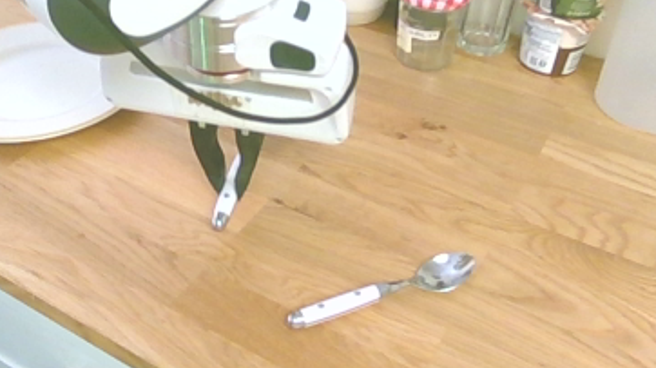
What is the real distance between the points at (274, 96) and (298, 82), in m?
0.03
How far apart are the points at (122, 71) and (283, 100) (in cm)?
12.6
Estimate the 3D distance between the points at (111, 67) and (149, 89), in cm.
3.3
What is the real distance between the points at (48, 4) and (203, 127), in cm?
22.3
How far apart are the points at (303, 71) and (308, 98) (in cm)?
4.2
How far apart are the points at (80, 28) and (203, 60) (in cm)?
12.2
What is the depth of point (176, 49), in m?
0.49
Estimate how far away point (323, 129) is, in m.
0.54
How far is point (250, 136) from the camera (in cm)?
57.0
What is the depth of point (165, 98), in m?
0.55
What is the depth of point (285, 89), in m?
0.52
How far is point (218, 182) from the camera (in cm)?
62.0
